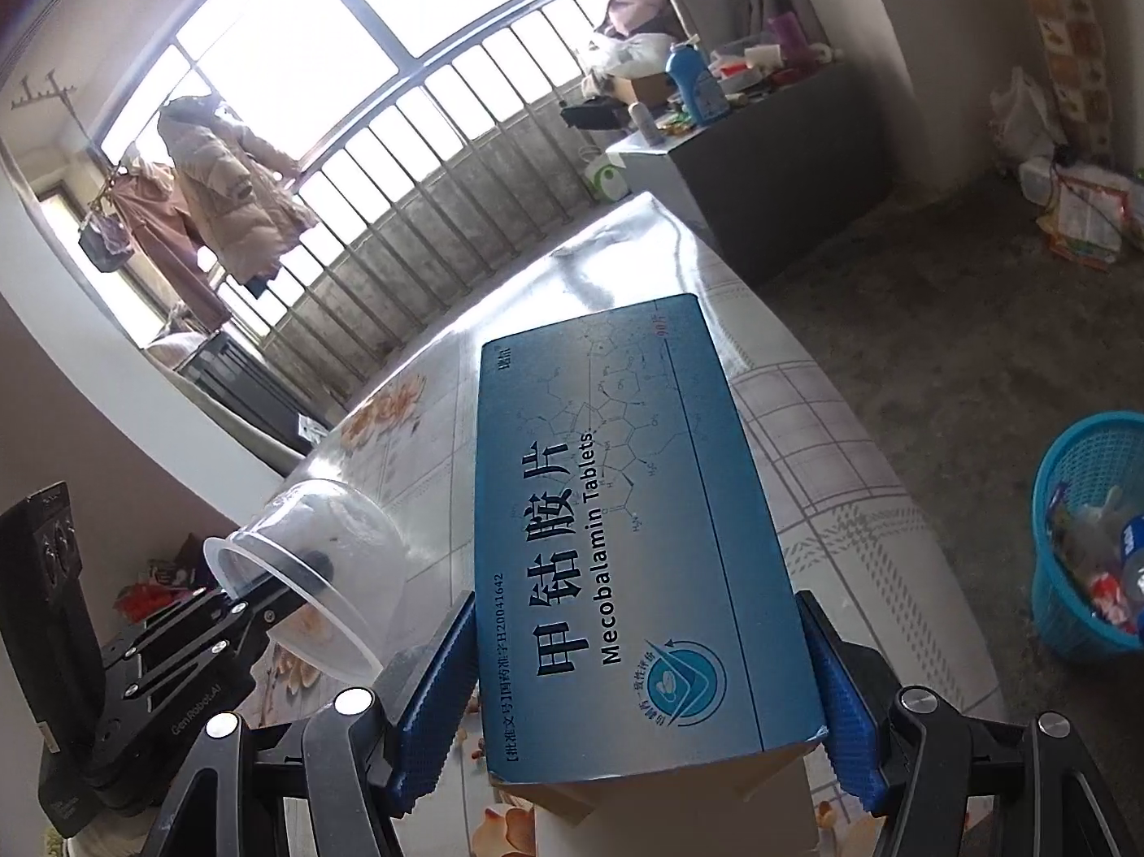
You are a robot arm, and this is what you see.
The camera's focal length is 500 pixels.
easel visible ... N
